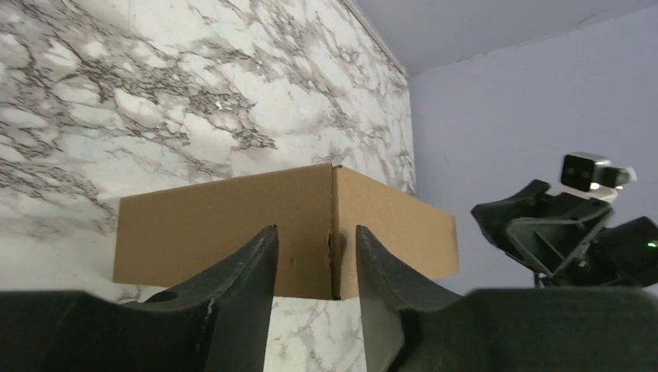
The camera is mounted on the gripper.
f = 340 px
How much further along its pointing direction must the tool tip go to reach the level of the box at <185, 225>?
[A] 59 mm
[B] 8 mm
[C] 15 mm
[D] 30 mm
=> D
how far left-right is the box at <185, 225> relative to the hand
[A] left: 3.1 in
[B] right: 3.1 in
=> A
